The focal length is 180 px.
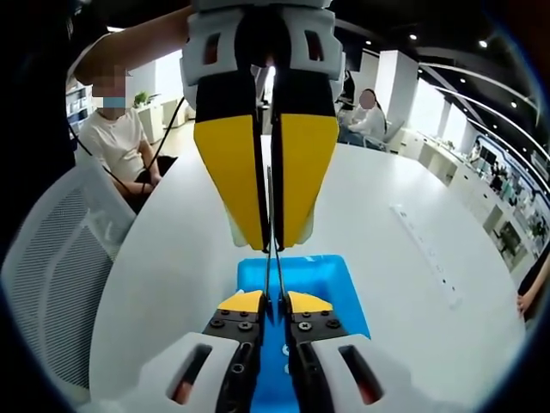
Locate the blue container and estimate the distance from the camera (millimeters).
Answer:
(331, 285), 209 millimeters

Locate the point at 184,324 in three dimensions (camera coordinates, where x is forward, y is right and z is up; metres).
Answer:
(0.162, -0.108, -0.133)

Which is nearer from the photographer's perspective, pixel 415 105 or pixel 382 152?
pixel 382 152

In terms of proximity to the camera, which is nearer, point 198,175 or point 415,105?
point 198,175

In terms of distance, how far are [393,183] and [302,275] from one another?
48.2 cm

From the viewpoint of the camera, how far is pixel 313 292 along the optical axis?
0.702 feet

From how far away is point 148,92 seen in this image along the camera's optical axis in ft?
9.451

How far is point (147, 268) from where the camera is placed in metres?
0.209

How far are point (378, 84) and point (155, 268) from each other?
469.5 centimetres

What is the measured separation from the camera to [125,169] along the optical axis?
24.91 inches

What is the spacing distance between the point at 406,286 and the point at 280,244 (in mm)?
287

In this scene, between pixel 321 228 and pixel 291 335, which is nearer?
pixel 291 335

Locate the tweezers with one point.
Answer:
(271,247)

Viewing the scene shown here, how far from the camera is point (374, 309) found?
0.647ft

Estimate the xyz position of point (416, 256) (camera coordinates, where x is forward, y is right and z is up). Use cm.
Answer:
(27.1, 27.3, -9.0)

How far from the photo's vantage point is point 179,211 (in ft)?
1.021

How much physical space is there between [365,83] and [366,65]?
0.476 metres

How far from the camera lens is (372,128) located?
1.706m

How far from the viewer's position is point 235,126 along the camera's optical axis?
5.4 centimetres
